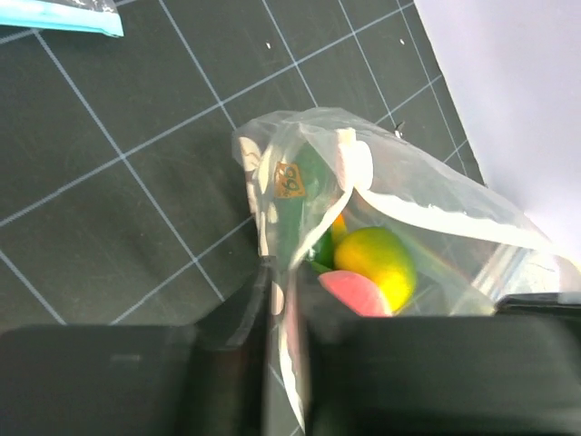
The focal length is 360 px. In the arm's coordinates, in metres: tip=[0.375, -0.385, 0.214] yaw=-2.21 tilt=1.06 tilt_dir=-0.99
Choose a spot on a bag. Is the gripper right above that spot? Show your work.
Bag: pixel (82, 15)
Going straight down, the gripper lands at: (170, 255)
Offset right in the picture ~ -0.077 m
Offset up in the picture ~ 0.177 m
Picture right, in the arm's axes = (cos(yaw), sin(yaw)) = (cos(-2.21), sin(-2.21)) = (-0.597, -0.803)
Picture up, in the arm's axes = (-sin(yaw), cos(yaw)) = (0.803, -0.597)
Move = offset right * picture right + offset up * picture up = -0.077 * (-0.597, -0.803) + 0.177 * (0.803, -0.597) = (0.188, -0.044) m
Target = tip + move = (0.375, -0.385) + (0.188, -0.044) = (0.563, -0.429) m
Distance to move = sqrt(0.188**2 + (-0.044)**2) = 0.193 m
Lined up (within 0.02 m)? 0.193 >= 0.02, so no
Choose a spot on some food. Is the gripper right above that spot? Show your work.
Food: pixel (369, 252)
Going straight down, the gripper lands at: (170, 255)
Offset right in the picture ~ 0.119 m
Offset up in the picture ~ 0.004 m
Picture right, in the arm's axes = (cos(yaw), sin(yaw)) = (cos(-2.21), sin(-2.21)) = (-0.597, -0.803)
Picture up, in the arm's axes = (-sin(yaw), cos(yaw)) = (0.803, -0.597)
Move = offset right * picture right + offset up * picture up = 0.119 * (-0.597, -0.803) + 0.004 * (0.803, -0.597) = (-0.068, -0.098) m
Target = tip + move = (0.375, -0.385) + (-0.068, -0.098) = (0.307, -0.483) m
Distance to move = sqrt((-0.068)**2 + (-0.098)**2) = 0.119 m
Lined up (within 0.02 m)? 0.119 >= 0.02, so no
